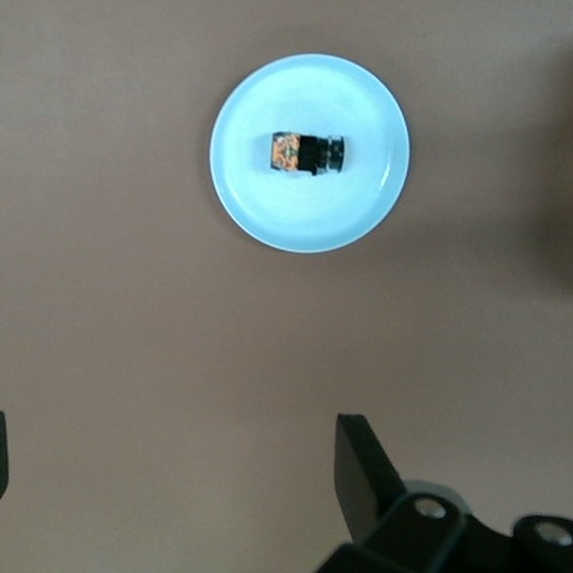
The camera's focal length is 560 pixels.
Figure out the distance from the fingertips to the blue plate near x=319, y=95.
Around 42.7 centimetres, I'd say.

